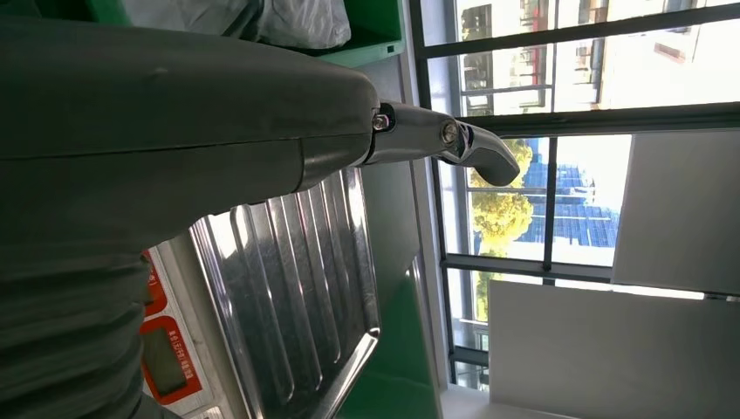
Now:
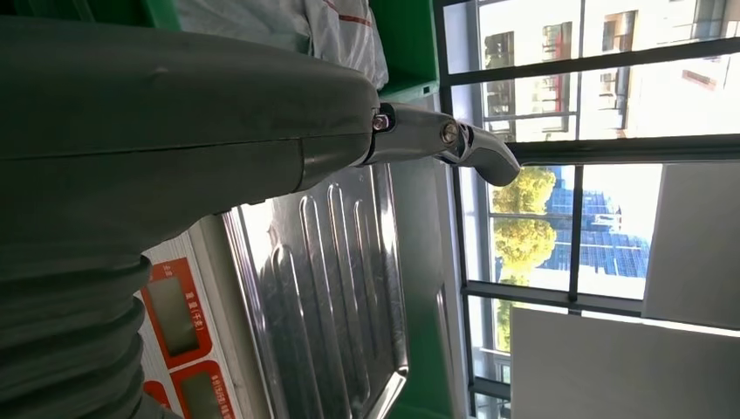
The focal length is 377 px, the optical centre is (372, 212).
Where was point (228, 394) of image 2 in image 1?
[187, 350]
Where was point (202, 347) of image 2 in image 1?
[156, 303]
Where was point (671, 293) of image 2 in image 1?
[641, 260]
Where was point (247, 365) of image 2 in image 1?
[206, 321]
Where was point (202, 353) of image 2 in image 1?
[158, 309]
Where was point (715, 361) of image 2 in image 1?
[676, 323]
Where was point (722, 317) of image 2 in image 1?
[684, 281]
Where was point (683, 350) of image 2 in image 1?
[649, 314]
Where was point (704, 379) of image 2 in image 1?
[667, 340]
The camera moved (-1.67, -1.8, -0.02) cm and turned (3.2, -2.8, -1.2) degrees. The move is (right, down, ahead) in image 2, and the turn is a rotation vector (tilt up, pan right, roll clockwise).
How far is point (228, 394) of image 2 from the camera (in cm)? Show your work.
In image 1: (187, 350)
Lens distortion: small
Corrected for the turn = (187, 350) rotated by (-3.2, 2.8, 1.2) degrees = (203, 367)
Shift in y = 367 − 394 = -27 px
Pixels from centre = 367 − 212 = 155 px
Depth = (focal length × move down − pixels from centre × move ahead) ÷ shift = (377 × (-1.8) − 155 × (-0.02)) ÷ (-27) = (-678.6 − (-3.1)) ÷ (-27) = -675.5 ÷ (-27) = 25.0 cm
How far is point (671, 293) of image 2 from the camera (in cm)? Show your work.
In image 1: (641, 260)
Lens distortion: small
Corrected for the turn = (641, 260) rotated by (-3.2, 2.8, 1.2) degrees = (671, 290)
Shift in y = 290 − 293 = -3 px, too small to triangulate
Depth ≈ 252.8 cm
